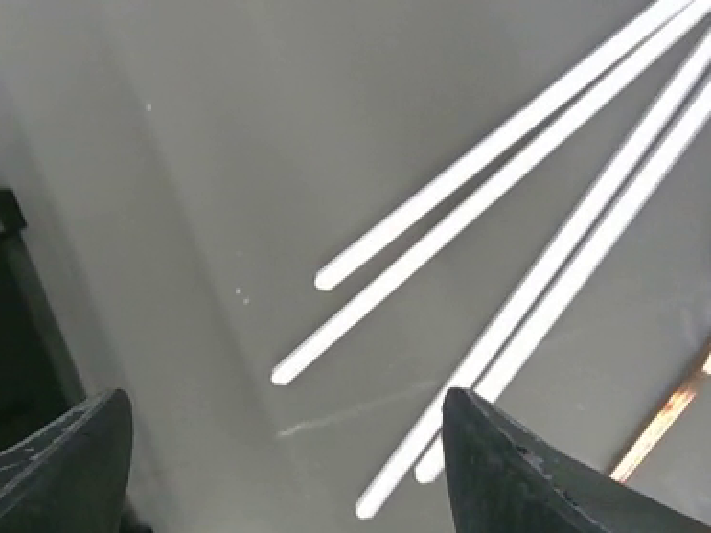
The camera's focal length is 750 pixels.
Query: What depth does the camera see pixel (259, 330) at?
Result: 301 millimeters.
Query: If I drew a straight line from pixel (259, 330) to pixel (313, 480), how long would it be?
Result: 65 millimeters.
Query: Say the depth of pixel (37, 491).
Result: 89 millimeters.
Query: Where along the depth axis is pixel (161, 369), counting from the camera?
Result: 319 millimeters.
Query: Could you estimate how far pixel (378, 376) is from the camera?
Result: 286 millimeters.
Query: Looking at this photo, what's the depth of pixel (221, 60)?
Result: 291 millimeters.
